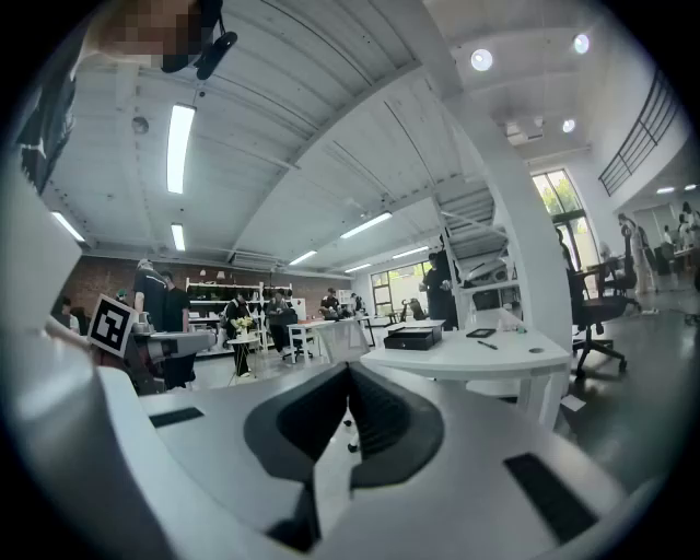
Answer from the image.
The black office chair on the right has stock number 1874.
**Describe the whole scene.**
This is a wide fisheye view of a bright, high-ceilinged workspace with white tables, shelves and a brick wall at the back. Several people are standing or working around the room, and a dark office chair is on the right. A gripper with dark jaws fills the bottom of the view.

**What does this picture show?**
It shows a busy indoor workspace with people and white tables, seen from just behind a gripper.

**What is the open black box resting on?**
The black box is on a white table.

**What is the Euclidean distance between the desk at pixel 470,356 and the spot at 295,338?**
2.92 m

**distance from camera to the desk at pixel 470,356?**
0.52 m

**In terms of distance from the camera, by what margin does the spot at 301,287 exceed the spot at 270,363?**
2.28 m

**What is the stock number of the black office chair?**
1874

